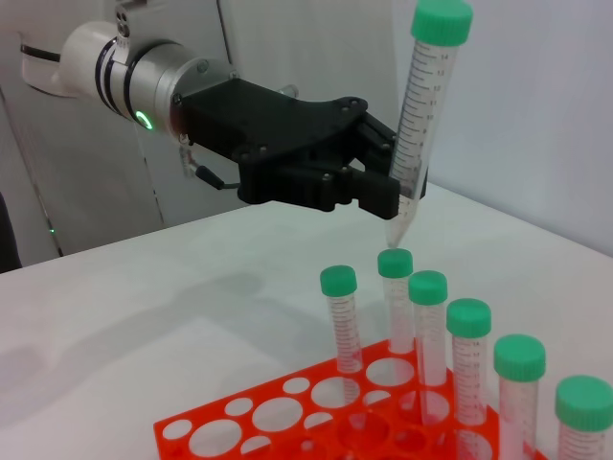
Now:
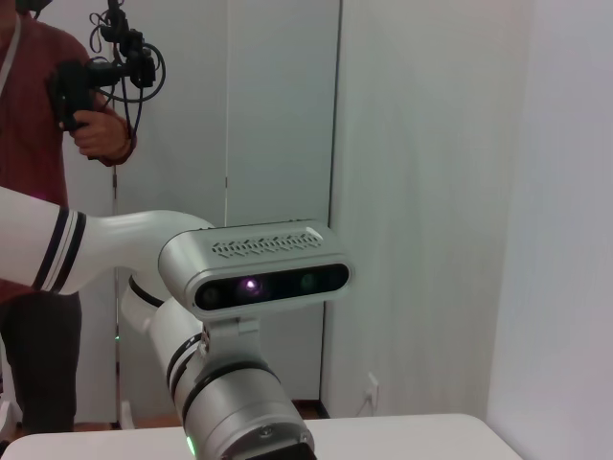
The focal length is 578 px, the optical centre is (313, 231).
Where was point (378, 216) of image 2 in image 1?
[275, 33]
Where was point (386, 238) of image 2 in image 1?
[288, 54]
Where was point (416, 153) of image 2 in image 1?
out of view
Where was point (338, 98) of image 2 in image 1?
out of view
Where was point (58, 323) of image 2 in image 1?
out of view
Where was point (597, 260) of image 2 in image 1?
out of view
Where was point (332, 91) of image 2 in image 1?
out of view
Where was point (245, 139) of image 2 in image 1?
out of view
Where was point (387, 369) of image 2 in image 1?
hidden
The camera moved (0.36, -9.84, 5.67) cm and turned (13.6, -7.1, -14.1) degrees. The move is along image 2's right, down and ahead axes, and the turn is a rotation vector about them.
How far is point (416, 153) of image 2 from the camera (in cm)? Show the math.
Match in image 1: out of view, so can't triangulate
Depth by eye: about 143.9 cm
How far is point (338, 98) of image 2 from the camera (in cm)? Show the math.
Match in image 1: out of view, so can't triangulate
Depth by eye: about 198.6 cm
